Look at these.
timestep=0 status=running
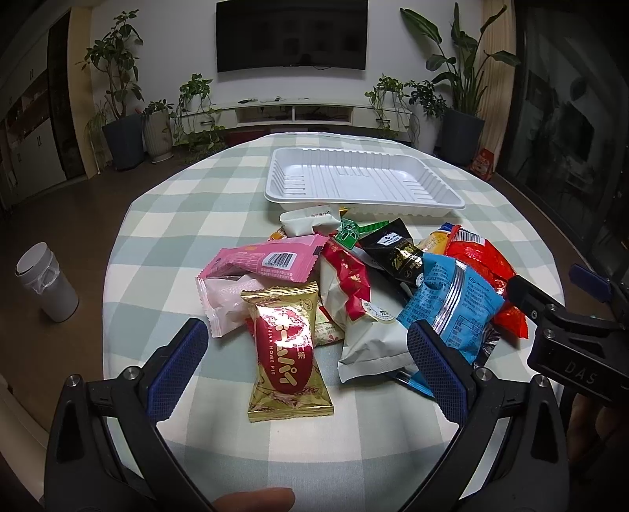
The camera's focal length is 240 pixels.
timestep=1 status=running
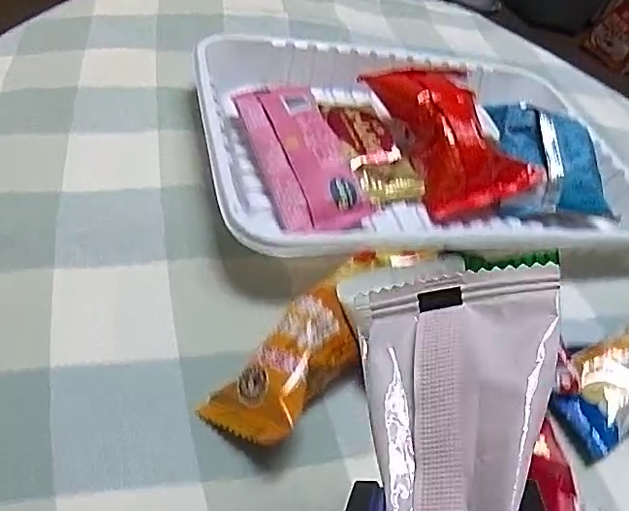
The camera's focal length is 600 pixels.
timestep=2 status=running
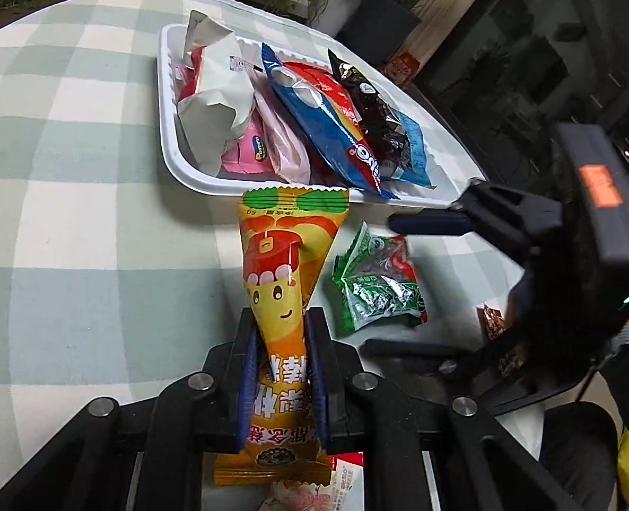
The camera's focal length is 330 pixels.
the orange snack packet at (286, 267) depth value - 111 millimeters
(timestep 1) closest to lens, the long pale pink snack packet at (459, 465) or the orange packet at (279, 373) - the long pale pink snack packet
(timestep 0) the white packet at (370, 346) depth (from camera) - 129 millimeters
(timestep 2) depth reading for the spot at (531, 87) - 1888 millimeters
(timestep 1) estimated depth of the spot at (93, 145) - 310 millimeters
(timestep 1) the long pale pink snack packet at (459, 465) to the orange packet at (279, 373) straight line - 106 millimeters
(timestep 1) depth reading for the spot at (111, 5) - 435 millimeters
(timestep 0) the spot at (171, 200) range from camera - 330 millimeters
